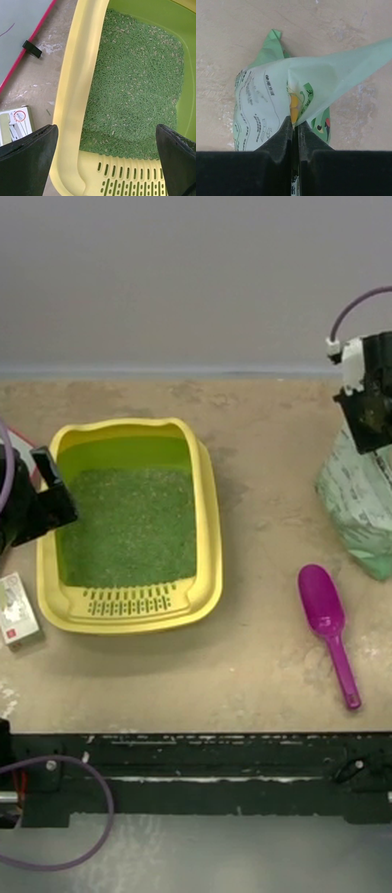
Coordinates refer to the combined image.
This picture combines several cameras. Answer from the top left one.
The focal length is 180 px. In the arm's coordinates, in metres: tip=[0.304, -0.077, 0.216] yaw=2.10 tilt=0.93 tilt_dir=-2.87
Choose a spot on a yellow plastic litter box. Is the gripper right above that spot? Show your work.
Yellow plastic litter box: pixel (75, 79)
Where the gripper would land: (75, 116)
Gap right in the image ≈ -0.016 m
Gap up in the image ≈ 0.051 m
Image right, in the arm's axes = (cos(yaw), sin(yaw)) = (cos(2.10), sin(2.10)) = (-0.505, 0.863)
Image up, in the arm's axes = (-sin(yaw), cos(yaw)) = (-0.863, -0.505)
Move = gap right × image right + gap up × image up = -0.016 × (-0.505, 0.863) + 0.051 × (-0.863, -0.505) = (-0.036, -0.040) m
New position = tip + move = (0.304, -0.077) + (-0.036, -0.040) = (0.268, -0.117) m
Length of the move = √((-0.036)² + (-0.040)²) = 0.054 m
Lined up (within 0.02 m)? 0.054 ≥ 0.02, so no
